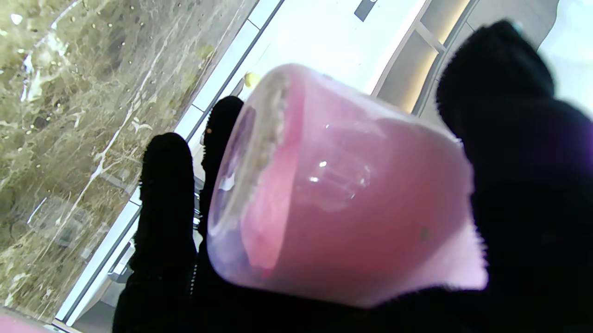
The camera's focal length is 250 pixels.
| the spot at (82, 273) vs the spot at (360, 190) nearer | the spot at (360, 190) |
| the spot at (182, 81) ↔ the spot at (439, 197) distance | 39 cm |
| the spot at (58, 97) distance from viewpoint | 18 cm |
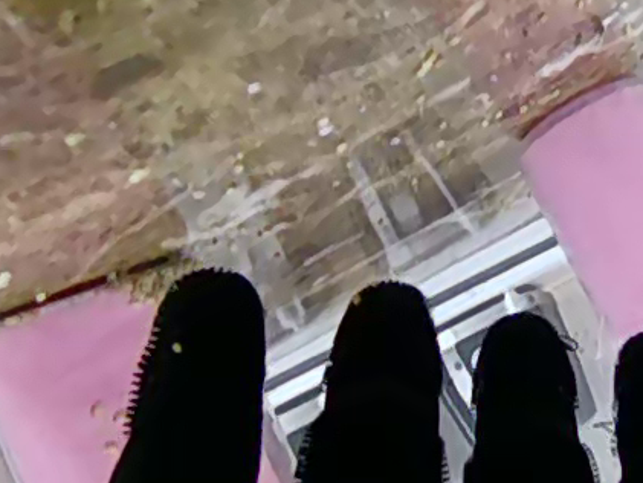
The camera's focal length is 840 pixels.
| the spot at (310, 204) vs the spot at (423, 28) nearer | the spot at (423, 28) |
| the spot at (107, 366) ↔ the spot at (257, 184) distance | 6 cm |
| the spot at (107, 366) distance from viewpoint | 22 cm |
